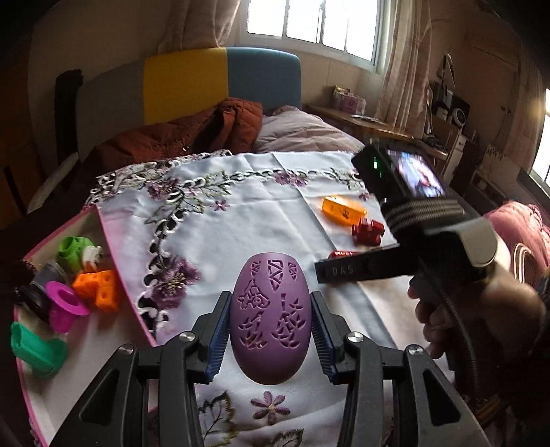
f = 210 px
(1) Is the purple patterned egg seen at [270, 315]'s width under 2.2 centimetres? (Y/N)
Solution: N
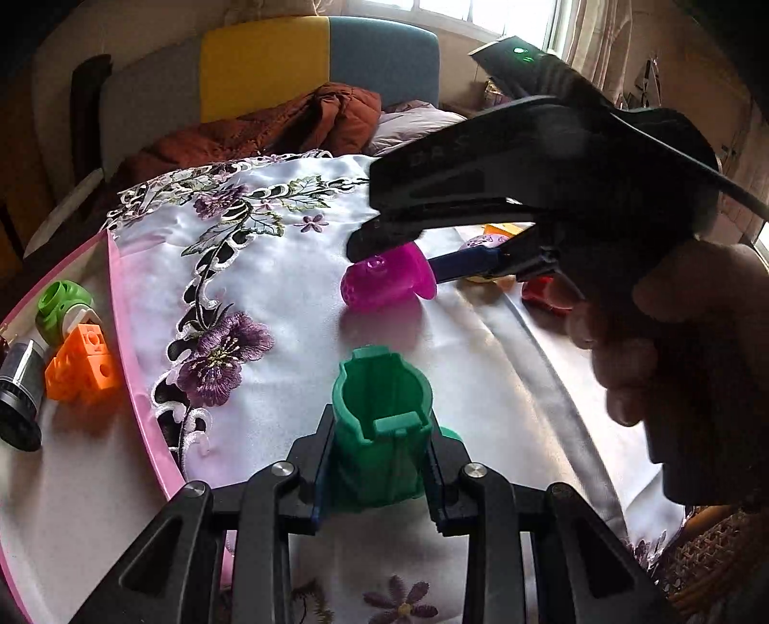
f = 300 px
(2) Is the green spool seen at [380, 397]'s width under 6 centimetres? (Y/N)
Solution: Y
